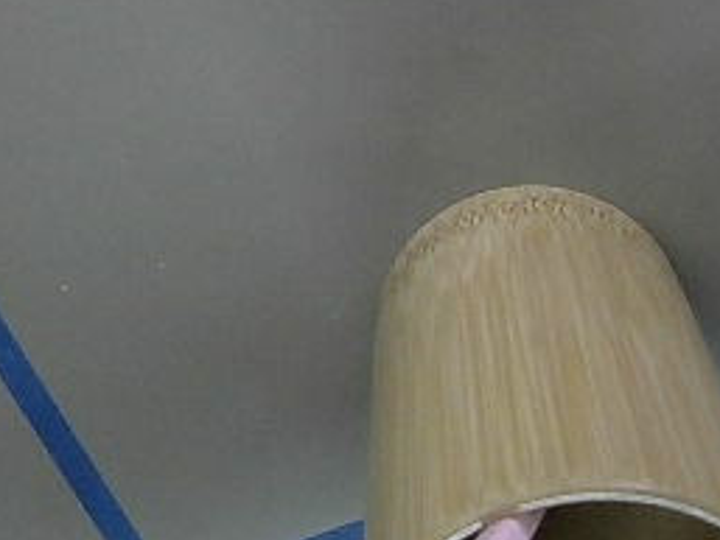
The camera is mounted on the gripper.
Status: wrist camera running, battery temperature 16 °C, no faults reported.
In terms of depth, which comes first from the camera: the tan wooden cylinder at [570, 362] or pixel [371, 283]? the tan wooden cylinder at [570, 362]
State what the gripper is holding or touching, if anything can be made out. No gripper clearly visible
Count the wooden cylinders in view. There is one wooden cylinder.
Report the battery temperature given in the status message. The battery temperature is 16 °C.
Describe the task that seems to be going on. The task isn't clear, but it may involve handling the wooden cylinder or the pink item at its opening.
